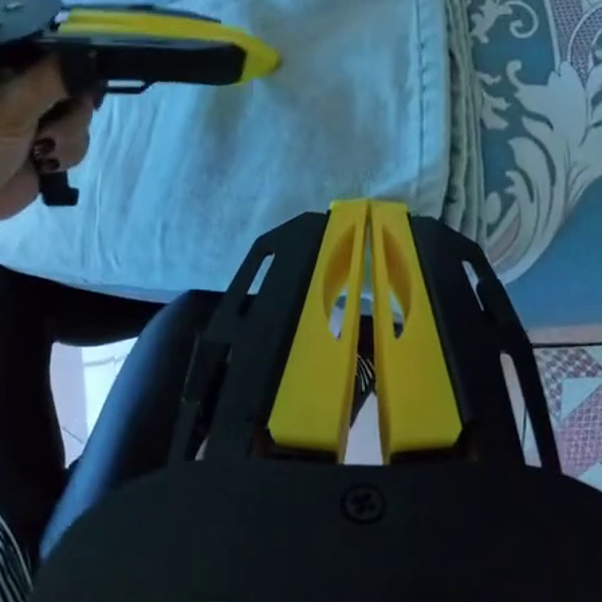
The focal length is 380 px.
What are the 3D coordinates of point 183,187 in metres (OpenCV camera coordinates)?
(-0.144, -0.129, 0.429)

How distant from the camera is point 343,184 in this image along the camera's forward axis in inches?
12.52

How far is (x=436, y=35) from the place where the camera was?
0.256 meters

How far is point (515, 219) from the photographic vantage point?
0.250 m

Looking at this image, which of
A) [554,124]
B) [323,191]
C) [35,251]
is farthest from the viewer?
[35,251]

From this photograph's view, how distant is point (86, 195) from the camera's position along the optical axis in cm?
53.9

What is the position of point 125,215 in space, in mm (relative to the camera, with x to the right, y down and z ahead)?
(-248, -108, 493)

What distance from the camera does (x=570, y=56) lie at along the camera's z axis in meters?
0.211

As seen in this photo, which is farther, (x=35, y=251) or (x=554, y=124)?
(x=35, y=251)

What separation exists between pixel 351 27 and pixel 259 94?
0.400 feet

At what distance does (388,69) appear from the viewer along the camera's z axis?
28.7 cm

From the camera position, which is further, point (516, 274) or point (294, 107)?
point (294, 107)

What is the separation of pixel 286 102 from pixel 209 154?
0.111m

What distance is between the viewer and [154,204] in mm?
458

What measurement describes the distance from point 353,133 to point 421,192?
3.53 inches

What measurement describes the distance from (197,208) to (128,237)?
0.144m

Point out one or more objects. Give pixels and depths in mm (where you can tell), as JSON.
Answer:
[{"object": "dark-trousered leg", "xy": [26, 351]}, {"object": "jeans", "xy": [307, 97], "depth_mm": 334}]

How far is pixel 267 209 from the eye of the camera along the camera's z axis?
0.365 metres
